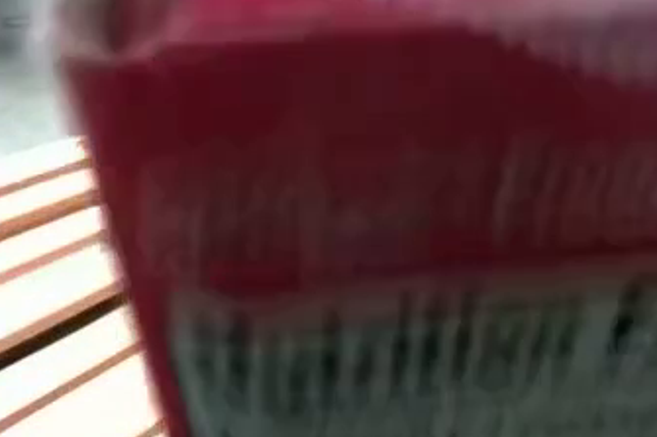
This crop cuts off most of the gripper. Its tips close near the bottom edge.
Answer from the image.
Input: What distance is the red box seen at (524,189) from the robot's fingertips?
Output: 0.073 metres.
